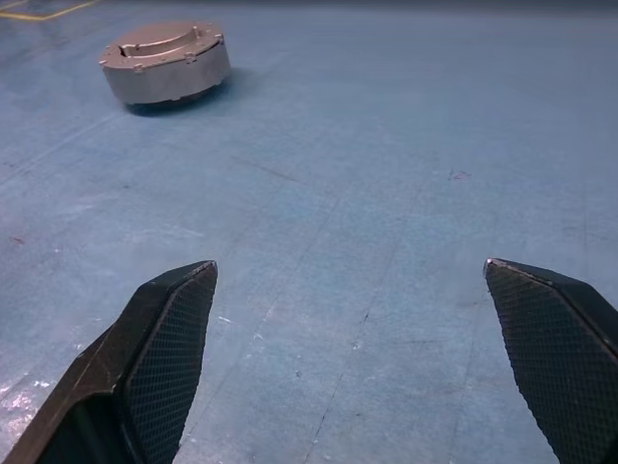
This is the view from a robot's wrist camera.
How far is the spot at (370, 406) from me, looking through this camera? 12.7 cm
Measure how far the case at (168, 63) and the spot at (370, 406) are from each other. 25.4 cm
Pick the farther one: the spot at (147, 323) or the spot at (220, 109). The spot at (220, 109)
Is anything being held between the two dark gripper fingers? No, the space between the fingers is empty.
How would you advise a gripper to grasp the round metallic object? Grip it firmly by opposite sides.
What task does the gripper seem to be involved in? It seems to be approaching an object on the floor, perhaps to pick it up.
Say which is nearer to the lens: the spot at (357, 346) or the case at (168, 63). The spot at (357, 346)
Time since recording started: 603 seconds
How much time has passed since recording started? 603 seconds
